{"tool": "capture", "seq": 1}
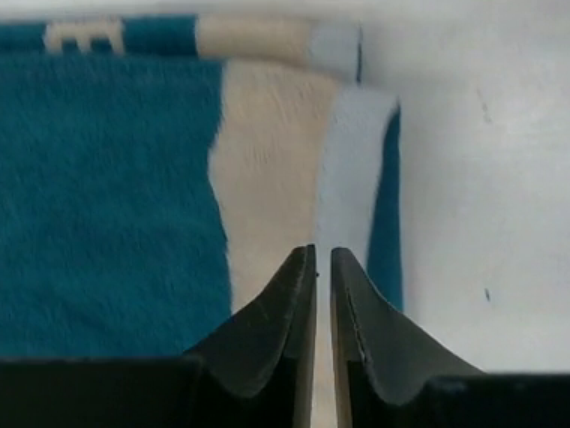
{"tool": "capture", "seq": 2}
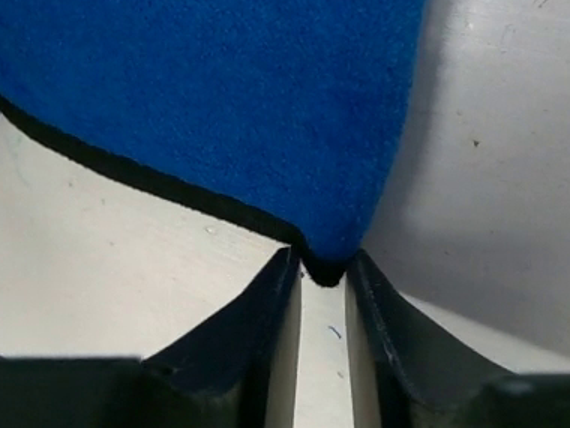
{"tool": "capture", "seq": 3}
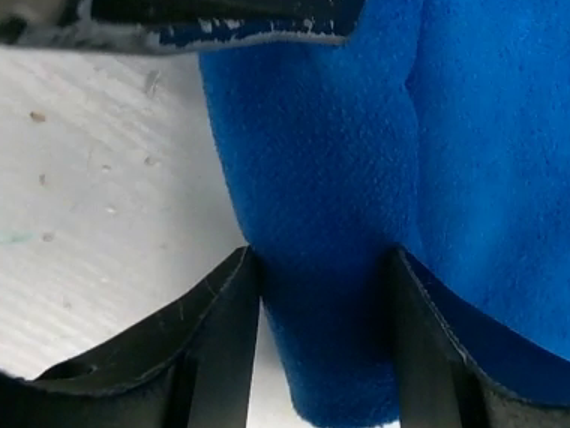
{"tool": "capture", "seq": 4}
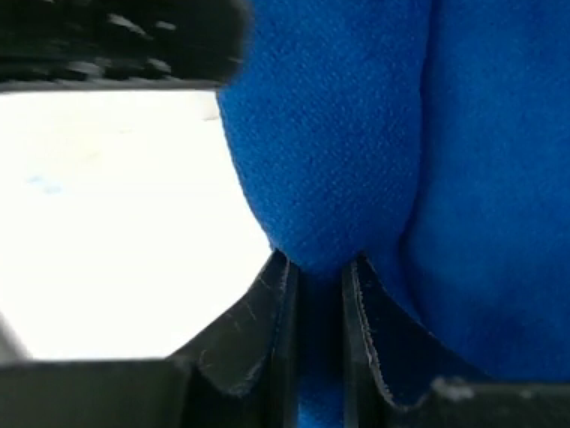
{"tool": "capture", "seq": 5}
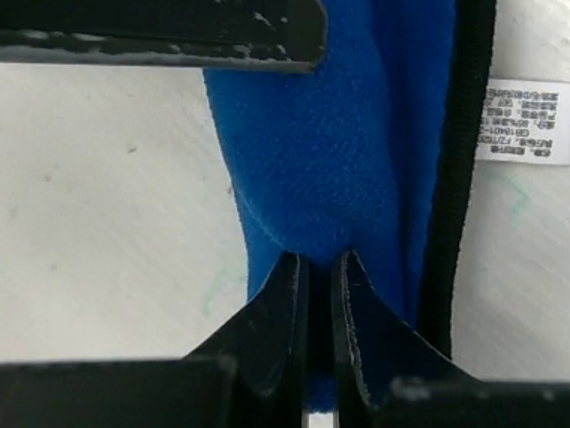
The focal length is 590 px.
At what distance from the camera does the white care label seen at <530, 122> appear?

14.6 cm

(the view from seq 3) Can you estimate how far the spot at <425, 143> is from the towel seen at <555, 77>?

3.7 cm

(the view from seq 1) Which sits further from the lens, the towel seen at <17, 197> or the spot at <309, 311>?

the towel seen at <17, 197>

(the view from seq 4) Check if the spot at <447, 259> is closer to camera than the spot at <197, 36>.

no

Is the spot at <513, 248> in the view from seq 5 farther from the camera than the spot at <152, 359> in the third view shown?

yes

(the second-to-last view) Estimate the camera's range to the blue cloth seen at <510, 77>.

12.0 cm

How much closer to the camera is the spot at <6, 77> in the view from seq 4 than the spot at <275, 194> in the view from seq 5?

6.1 cm

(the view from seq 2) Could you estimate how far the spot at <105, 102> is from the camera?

15.9 cm

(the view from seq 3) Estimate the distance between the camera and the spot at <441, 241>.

15.3 cm

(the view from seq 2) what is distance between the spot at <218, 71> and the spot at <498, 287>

8.1 cm

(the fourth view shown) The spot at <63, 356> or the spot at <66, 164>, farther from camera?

the spot at <63, 356>

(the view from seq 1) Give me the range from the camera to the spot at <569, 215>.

21.3 cm

